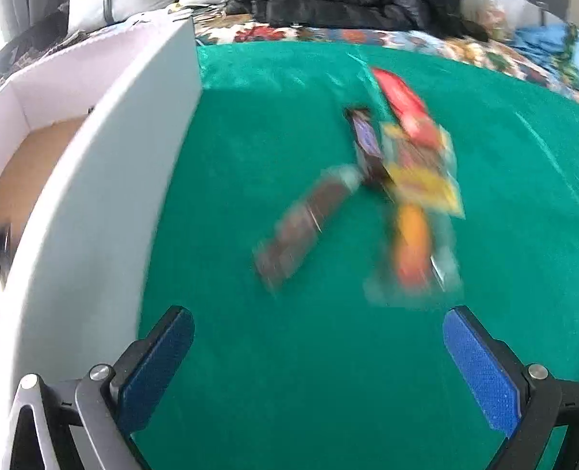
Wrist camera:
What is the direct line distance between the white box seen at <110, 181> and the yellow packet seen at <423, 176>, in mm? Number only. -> 230
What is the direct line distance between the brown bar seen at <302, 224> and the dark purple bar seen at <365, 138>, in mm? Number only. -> 105
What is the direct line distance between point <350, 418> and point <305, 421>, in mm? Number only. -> 25
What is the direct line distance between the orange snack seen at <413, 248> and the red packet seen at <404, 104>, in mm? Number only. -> 171
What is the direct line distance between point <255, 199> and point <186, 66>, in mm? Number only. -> 160
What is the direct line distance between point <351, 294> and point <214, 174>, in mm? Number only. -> 146
